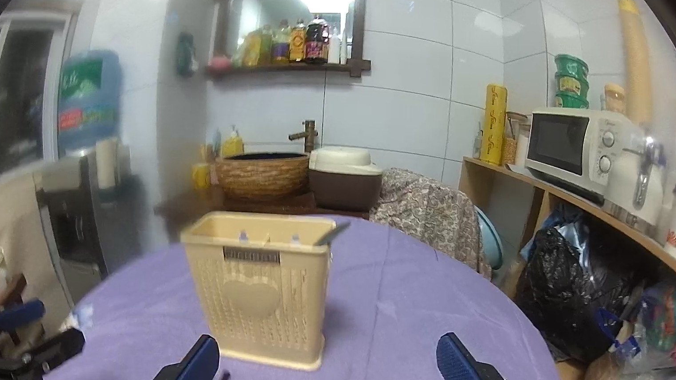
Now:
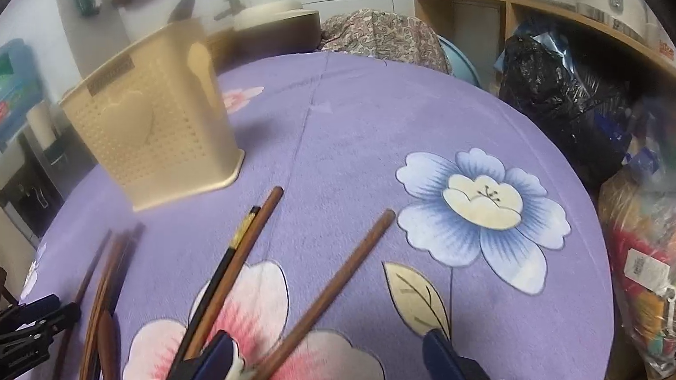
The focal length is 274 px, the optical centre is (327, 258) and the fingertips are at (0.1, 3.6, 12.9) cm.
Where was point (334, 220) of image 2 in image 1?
out of view
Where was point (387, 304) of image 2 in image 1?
out of view
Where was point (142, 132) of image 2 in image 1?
[260, 313]
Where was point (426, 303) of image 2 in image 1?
out of view
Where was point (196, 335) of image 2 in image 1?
out of view
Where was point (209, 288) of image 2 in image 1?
out of view
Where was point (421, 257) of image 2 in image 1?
out of view
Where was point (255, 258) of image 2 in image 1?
out of view
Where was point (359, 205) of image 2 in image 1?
out of view
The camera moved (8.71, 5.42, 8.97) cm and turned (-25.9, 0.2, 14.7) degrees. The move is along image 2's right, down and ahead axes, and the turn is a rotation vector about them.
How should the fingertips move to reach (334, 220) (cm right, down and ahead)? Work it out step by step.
Same point in image 1: out of view, so can't triangulate
Estimated depth ≈ 18.1 cm
Right of the camera = (x − centre x) × depth ÷ focal length = (334 − 327) × 18.1 ÷ 274 = 0.5 cm
Down from the camera = (y − centre y) × depth ÷ focal length = (220 − 258) × 18.1 ÷ 274 = -2.5 cm
Offset = (right, down, depth) − fingertips = (0.5, -2.5, 18.1) − (0.1, 3.6, 12.9) = (0.4, -6.1, 5.2) cm
Would the fingertips close on that exact spot? no
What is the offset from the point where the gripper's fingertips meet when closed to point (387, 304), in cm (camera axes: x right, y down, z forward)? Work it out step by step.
Same point in image 1: out of view, so can't triangulate
Estimated depth ≈ 14.0 cm
Right of the camera = (x − centre x) × depth ÷ focal length = (387 − 327) × 14.0 ÷ 274 = 3.1 cm
Down from the camera = (y − centre y) × depth ÷ focal length = (304 − 258) × 14.0 ÷ 274 = 2.4 cm
Offset = (right, down, depth) − fingertips = (3.1, 2.4, 14.0) − (0.1, 3.6, 12.9) = (3.0, -1.2, 1.1) cm
Would the fingertips close on that exact spot? maybe
